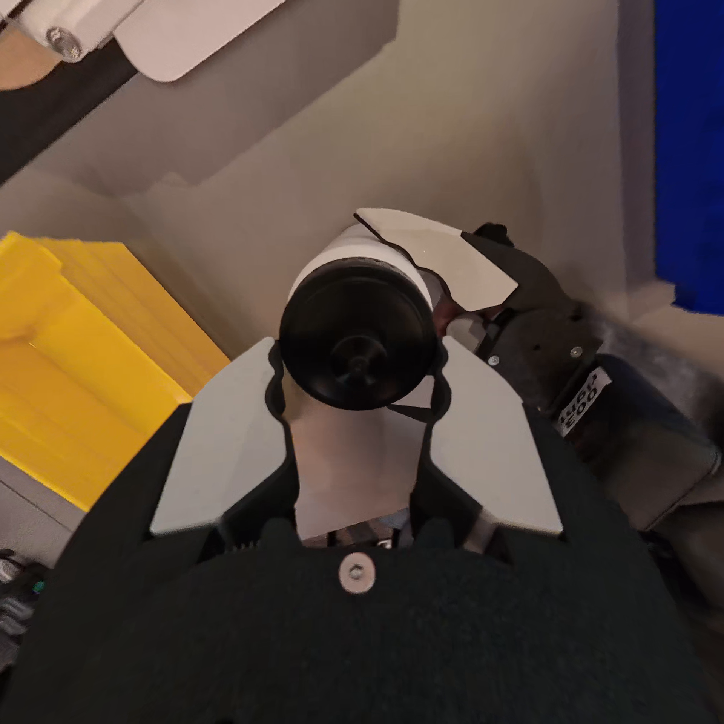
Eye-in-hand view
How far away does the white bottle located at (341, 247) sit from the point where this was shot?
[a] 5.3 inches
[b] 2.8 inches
a

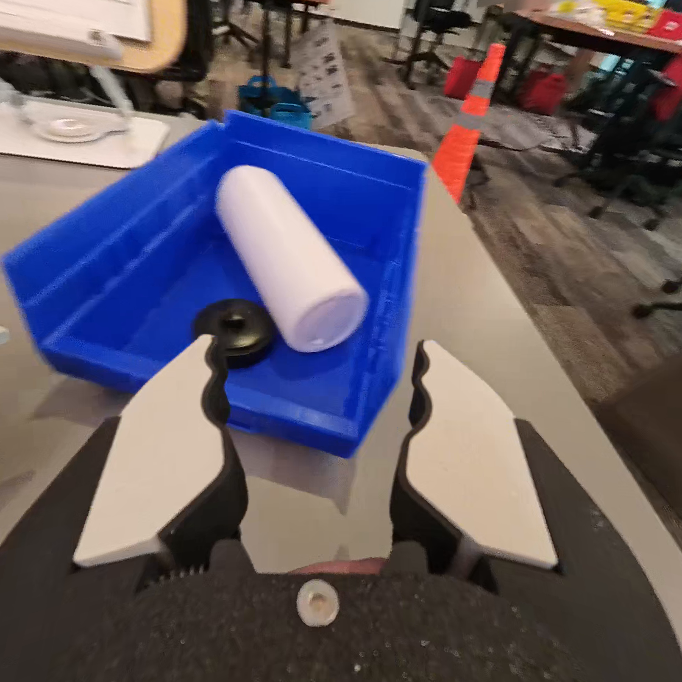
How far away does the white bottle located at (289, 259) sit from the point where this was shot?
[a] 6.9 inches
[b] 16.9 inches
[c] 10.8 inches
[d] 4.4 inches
c

